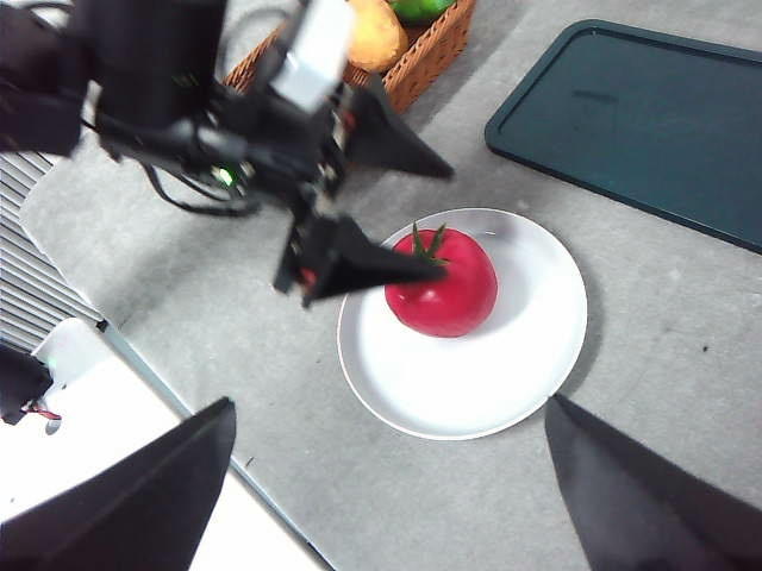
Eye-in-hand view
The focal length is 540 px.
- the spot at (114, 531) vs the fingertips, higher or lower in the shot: lower
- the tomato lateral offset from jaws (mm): right 34
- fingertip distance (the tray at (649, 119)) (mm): 400
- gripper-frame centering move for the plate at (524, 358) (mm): right 92, then down 111
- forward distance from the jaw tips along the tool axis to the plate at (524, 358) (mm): 224
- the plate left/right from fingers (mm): right 92
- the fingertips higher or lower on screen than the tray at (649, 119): lower
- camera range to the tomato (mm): 350
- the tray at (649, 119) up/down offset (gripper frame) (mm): up 39
